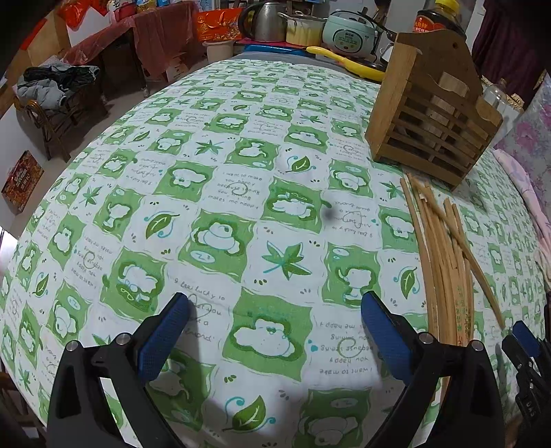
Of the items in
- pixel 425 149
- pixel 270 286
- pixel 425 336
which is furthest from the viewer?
pixel 425 149

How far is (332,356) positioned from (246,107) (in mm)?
276

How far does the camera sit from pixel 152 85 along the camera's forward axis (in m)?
1.15

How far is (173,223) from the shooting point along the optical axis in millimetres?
135

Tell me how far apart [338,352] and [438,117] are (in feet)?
0.75

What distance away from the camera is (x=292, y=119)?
22.6 centimetres

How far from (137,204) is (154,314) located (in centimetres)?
8.8

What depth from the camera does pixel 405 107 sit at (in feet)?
0.48

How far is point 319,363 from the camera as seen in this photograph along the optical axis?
0.10m

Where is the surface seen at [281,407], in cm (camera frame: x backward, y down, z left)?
(-8.4, 9.1, -0.2)

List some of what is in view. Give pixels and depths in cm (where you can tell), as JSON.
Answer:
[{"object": "rice cooker", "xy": [348, 34]}, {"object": "holder", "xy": [430, 114], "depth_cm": 14.4}, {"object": "kettle", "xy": [265, 20]}, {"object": "oil bottle", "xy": [437, 17]}, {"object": "patterned cloth", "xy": [240, 192], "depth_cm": 15.5}, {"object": "chopsticks", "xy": [444, 261], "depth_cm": 14.5}]

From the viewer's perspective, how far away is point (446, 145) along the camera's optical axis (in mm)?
163

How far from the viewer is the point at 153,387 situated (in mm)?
78

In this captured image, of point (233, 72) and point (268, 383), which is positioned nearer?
point (268, 383)

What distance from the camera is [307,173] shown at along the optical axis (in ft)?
0.58

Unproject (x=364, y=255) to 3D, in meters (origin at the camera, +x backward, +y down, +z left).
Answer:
(-0.140, 0.014, -0.062)

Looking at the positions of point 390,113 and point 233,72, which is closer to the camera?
point 390,113

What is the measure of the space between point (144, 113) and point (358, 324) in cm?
34.2
